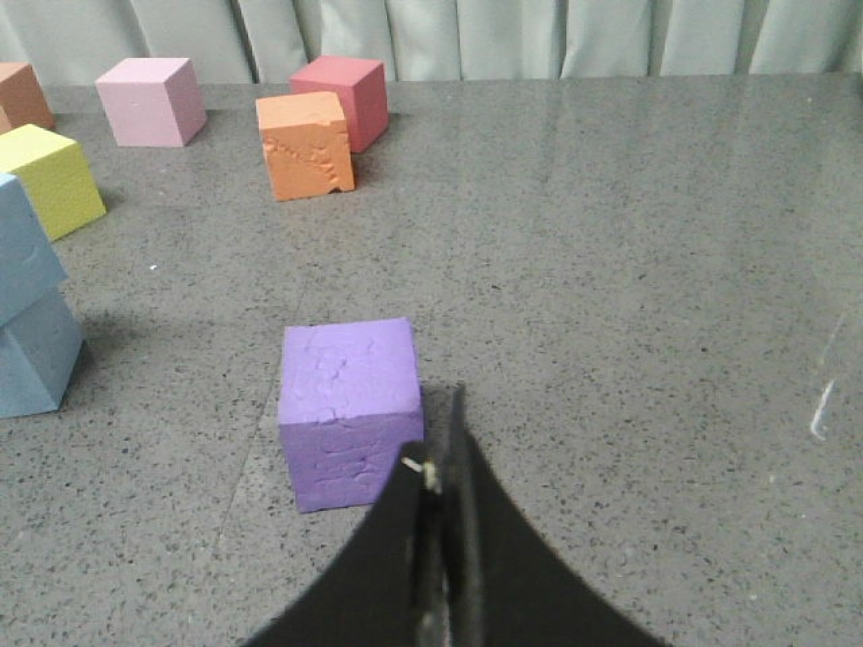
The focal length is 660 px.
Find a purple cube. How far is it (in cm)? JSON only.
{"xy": [348, 403], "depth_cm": 27.2}
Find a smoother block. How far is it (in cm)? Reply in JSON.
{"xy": [49, 162], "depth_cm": 46.5}
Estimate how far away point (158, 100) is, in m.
0.57
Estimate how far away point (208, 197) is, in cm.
52.9
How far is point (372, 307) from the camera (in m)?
0.41
